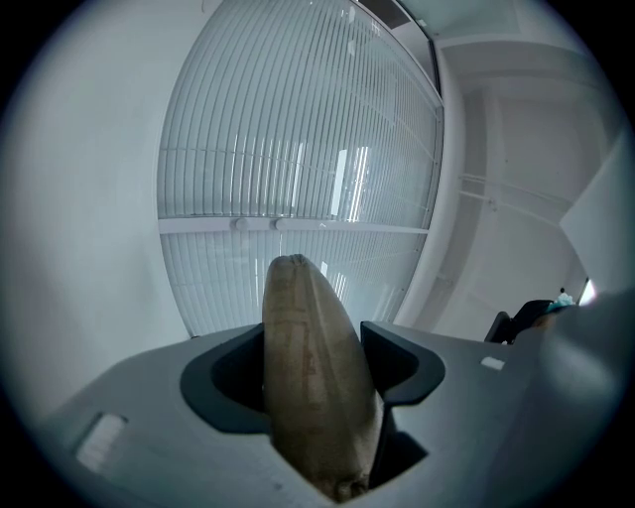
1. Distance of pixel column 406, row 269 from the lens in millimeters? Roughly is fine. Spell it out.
one thousand one hundred thirty millimetres
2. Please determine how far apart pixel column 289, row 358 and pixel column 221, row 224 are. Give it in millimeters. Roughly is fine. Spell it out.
three hundred forty-three millimetres
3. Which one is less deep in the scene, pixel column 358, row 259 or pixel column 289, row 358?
pixel column 289, row 358
